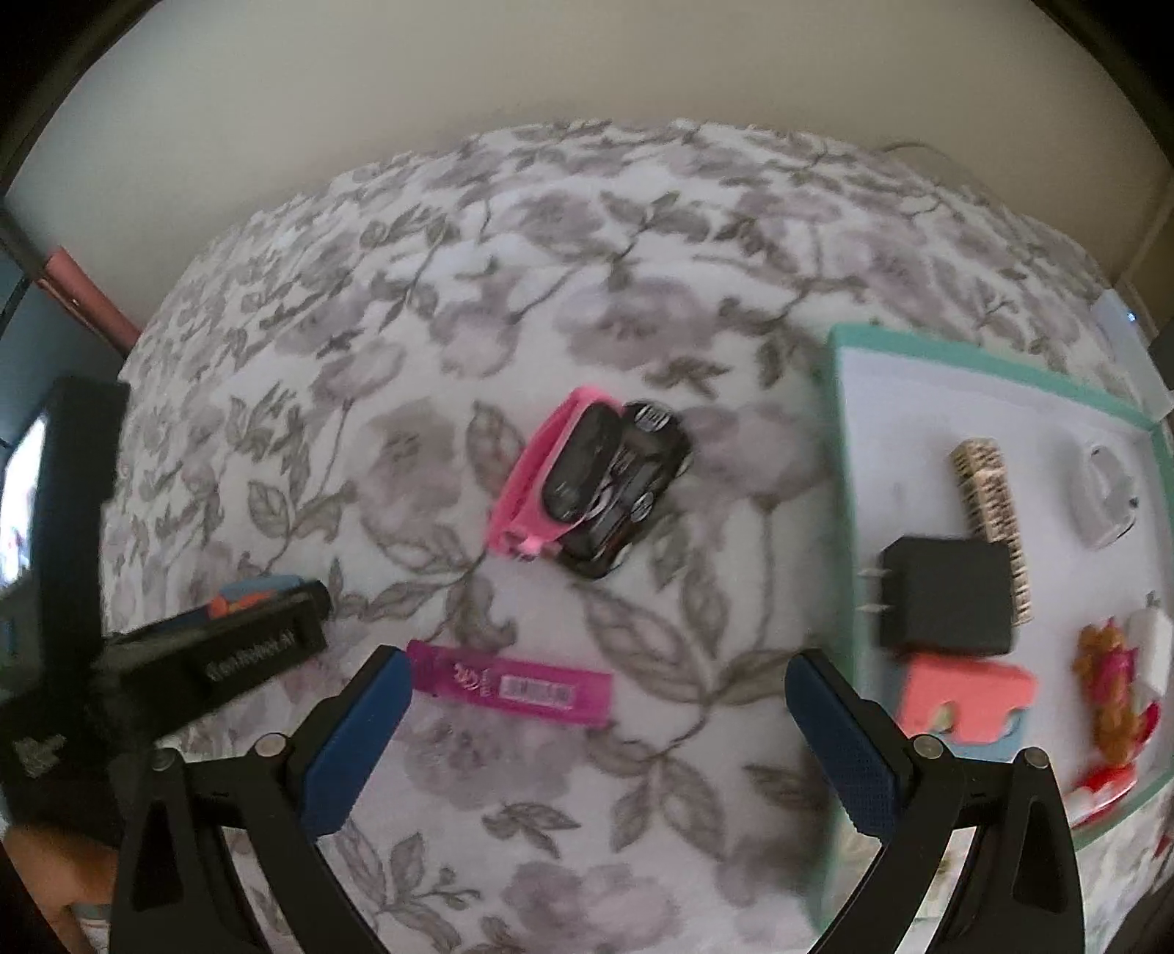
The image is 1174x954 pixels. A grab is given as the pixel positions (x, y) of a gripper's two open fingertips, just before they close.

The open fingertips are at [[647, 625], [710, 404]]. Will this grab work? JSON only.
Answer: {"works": false, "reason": "slips"}

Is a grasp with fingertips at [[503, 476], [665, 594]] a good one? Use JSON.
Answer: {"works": true}

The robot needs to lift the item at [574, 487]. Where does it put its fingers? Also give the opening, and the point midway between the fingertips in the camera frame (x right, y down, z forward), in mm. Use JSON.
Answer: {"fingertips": [[508, 433], [666, 528]], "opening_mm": 75, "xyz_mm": [-5, -15, 169]}

